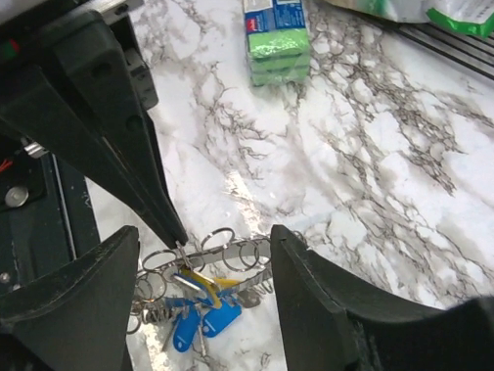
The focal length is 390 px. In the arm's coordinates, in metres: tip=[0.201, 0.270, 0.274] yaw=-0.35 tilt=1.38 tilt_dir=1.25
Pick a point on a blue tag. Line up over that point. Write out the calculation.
Blue tag: pixel (273, 7)
Spot straight below the gripper: (244, 331)
Gap right in the image: about 0.055 m
Gap up in the image: about 0.374 m
Image right, in the arm's axes = (cos(yaw), sin(yaw)) = (cos(-0.35), sin(-0.35)) = (0.939, -0.343)
Image up, in the arm's axes = (-sin(yaw), cos(yaw)) = (0.343, 0.939)
Move = gap right * image right + gap up * image up = 0.055 * (0.939, -0.343) + 0.374 * (0.343, 0.939) = (0.180, 0.332) m
New position = tip + move = (0.201, 0.270) + (0.180, 0.332) = (0.381, 0.602) m
Distance to move = sqrt(0.180^2 + 0.332^2) = 0.378 m
Lined up already (within 0.02 m)? 0.378 >= 0.02, so no
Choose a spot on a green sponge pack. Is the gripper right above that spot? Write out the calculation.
Green sponge pack: pixel (278, 41)
Spot straight below the gripper: (244, 331)
Gap right in the image: about 0.057 m
Gap up in the image: about 0.316 m
Image right, in the arm's axes = (cos(yaw), sin(yaw)) = (cos(-0.35), sin(-0.35)) = (0.939, -0.343)
Image up, in the arm's axes = (-sin(yaw), cos(yaw)) = (0.343, 0.939)
Move = gap right * image right + gap up * image up = 0.057 * (0.939, -0.343) + 0.316 * (0.343, 0.939) = (0.162, 0.277) m
New position = tip + move = (0.201, 0.270) + (0.162, 0.277) = (0.363, 0.547) m
Distance to move = sqrt(0.162^2 + 0.277^2) = 0.321 m
Lined up (within 0.02 m)? 0.321 >= 0.02, so no
